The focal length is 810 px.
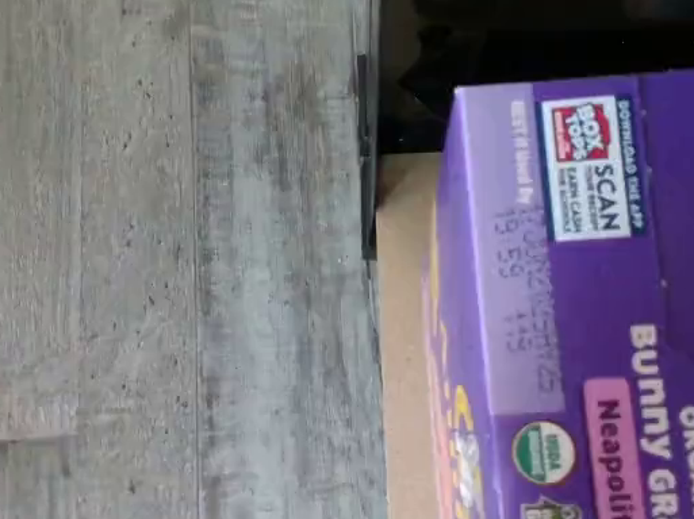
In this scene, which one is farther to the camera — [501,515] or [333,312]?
[333,312]

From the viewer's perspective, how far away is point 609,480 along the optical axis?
0.13 meters

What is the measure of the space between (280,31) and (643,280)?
0.34 metres

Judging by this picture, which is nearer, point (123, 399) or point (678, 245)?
point (678, 245)

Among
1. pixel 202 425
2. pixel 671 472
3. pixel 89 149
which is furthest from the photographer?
pixel 89 149

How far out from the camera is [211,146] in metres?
0.42

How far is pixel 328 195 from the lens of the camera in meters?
0.42

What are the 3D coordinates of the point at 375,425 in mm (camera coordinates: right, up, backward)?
(14, -81, -398)

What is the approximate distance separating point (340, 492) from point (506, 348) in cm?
27.8

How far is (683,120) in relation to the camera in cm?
13.8

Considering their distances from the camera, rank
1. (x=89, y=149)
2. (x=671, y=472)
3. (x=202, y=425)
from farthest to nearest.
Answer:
(x=89, y=149)
(x=202, y=425)
(x=671, y=472)

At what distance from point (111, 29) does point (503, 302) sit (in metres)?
0.36

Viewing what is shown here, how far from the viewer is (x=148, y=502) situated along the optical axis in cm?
39.1

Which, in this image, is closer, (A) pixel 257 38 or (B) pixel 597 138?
(B) pixel 597 138

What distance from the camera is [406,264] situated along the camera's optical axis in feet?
1.11

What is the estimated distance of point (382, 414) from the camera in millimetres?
399

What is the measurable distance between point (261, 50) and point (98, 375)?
18.5cm

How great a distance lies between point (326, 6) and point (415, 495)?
0.852ft

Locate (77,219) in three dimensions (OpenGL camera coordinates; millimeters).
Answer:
(-135, 20, -417)

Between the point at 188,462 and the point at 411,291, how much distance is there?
5.70 inches

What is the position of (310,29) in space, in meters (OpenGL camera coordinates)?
(-0.019, 0.122, -0.437)

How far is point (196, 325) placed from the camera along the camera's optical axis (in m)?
0.41

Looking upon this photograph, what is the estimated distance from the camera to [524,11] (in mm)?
292
